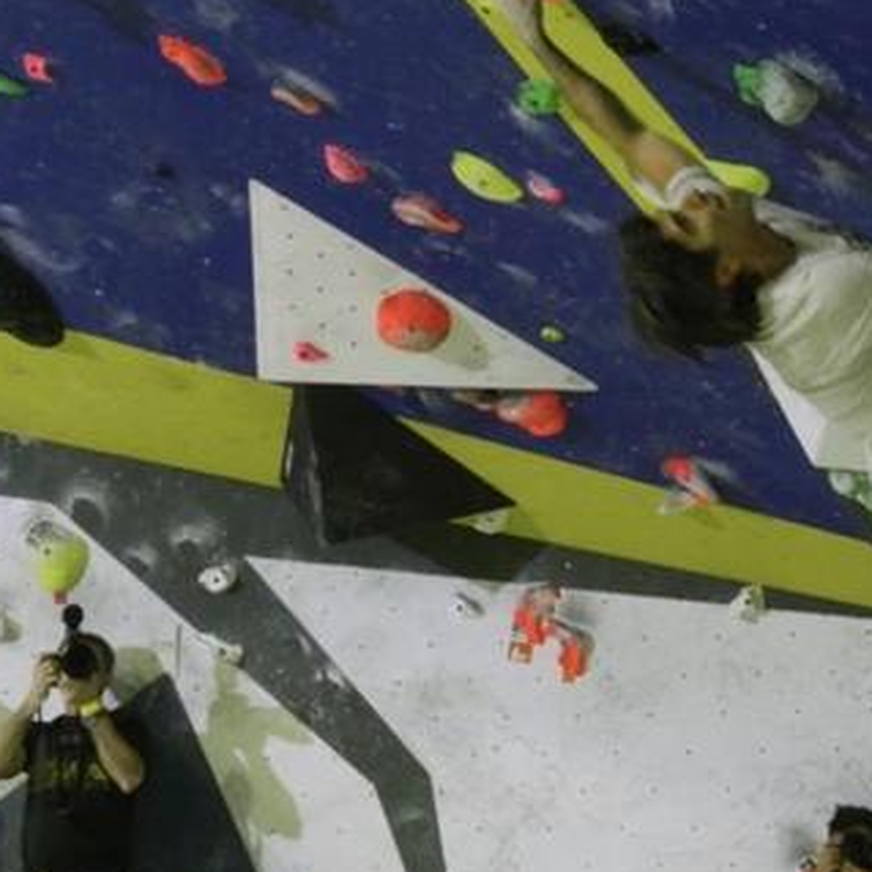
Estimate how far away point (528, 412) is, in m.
4.660
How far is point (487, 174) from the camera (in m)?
4.172
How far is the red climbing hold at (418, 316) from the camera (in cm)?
453.1
